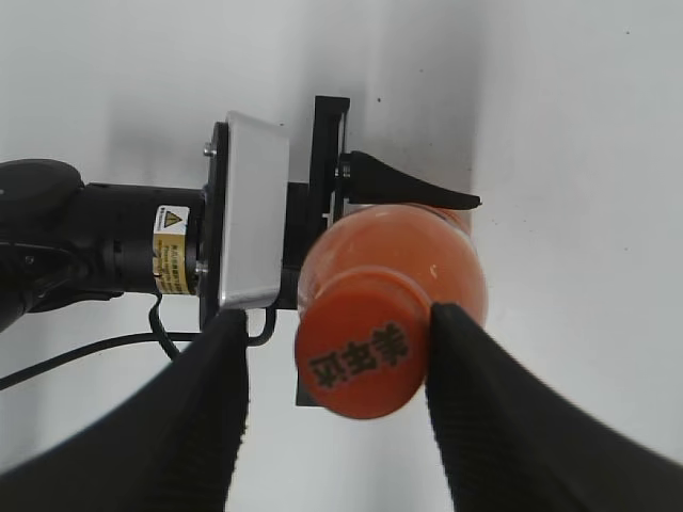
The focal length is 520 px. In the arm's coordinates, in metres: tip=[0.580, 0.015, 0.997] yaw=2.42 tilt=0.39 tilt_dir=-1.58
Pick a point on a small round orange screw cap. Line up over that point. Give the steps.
Small round orange screw cap: pixel (362, 357)
Going straight down, the gripper lands at: (339, 349)
Offset right in the picture ≈ 0.007 m
Offset up in the picture ≈ 0.002 m
Picture right, in the arm's axes = (cos(yaw), sin(yaw)) = (cos(2.42), sin(2.42)) = (-0.751, 0.661)
Picture up, in the arm's axes = (-sin(yaw), cos(yaw)) = (-0.661, -0.751)
Move = offset right × picture right + offset up × picture up = 0.007 × (-0.751, 0.661) + 0.002 × (-0.661, -0.751) = (-0.007, 0.003) m
Goal = tip + move = (0.580, 0.015) + (-0.007, 0.003) = (0.573, 0.018) m
Length of the move = √((-0.007)² + 0.003²) = 0.008 m
Lined up before moving (within 0.02 m)? 0.008 < 0.02, so yes
